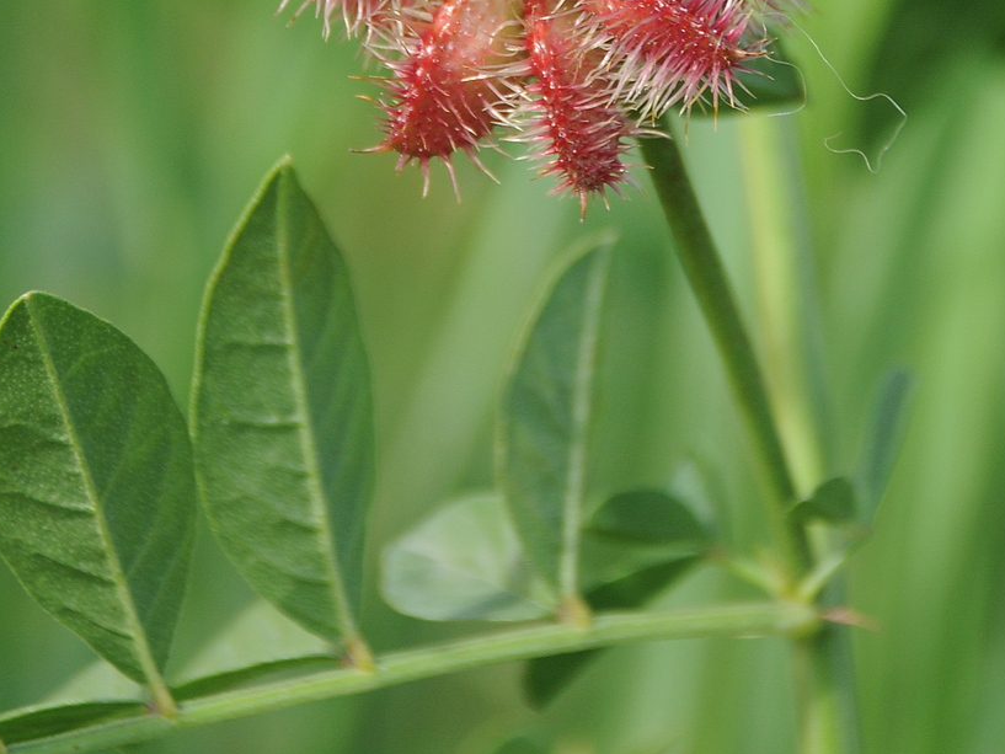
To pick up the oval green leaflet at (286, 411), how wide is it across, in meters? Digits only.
0.010
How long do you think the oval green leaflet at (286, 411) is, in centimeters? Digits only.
2.6
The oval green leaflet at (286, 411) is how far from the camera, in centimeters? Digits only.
13.9
